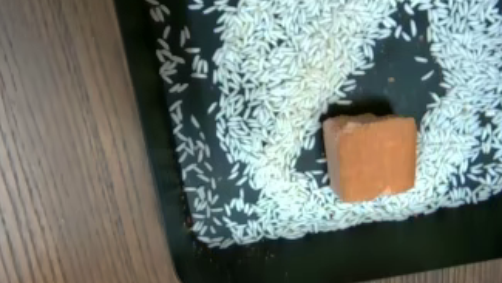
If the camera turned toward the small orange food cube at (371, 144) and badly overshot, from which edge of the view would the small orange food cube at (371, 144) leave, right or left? Left.
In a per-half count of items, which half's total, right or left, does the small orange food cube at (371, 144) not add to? Left.
